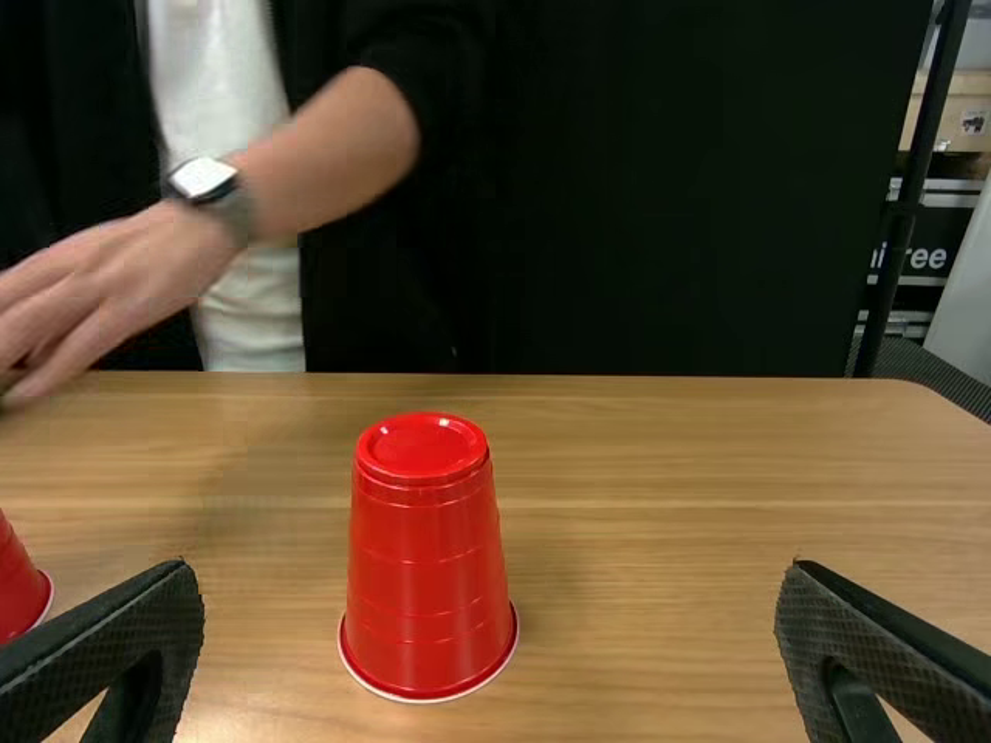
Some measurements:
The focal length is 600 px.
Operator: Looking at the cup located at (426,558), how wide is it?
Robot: Looks like 7.5 centimetres.
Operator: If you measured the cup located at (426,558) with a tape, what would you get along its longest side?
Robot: Estimated 14.0 centimetres.
